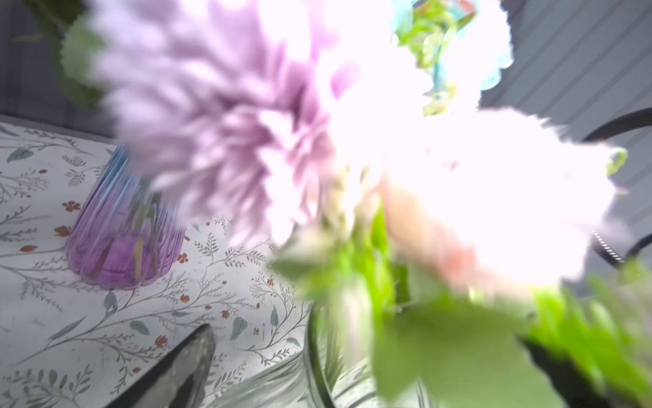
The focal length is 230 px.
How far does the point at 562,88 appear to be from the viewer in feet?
1.883

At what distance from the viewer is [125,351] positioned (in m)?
0.238

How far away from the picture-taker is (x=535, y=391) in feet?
0.199

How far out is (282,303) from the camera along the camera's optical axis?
0.396 m

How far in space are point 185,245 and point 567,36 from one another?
3.159ft

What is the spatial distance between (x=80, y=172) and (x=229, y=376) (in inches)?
13.59

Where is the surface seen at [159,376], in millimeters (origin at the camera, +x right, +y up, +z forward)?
(-49, -47, 68)

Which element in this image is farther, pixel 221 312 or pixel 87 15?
pixel 221 312

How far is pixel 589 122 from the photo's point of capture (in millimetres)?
546

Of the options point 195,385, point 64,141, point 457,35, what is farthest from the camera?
point 64,141

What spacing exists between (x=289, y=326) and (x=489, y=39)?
396 millimetres

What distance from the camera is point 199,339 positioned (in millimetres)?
85

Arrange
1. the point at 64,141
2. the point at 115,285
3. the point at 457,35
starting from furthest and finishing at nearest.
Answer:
1. the point at 64,141
2. the point at 115,285
3. the point at 457,35

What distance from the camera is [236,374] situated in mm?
283

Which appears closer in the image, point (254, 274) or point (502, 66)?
point (502, 66)

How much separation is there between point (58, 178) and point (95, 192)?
0.529 feet

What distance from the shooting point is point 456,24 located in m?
0.121

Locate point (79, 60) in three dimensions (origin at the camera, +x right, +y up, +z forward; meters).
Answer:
(-0.099, 0.054, 0.093)

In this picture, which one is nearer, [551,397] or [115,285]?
[551,397]

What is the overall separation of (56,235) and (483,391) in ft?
1.356

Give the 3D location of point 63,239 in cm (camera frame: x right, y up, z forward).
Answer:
(-30.7, -3.9, 27.2)

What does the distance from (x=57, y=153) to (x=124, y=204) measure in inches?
9.17

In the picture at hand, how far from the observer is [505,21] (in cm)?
12.5
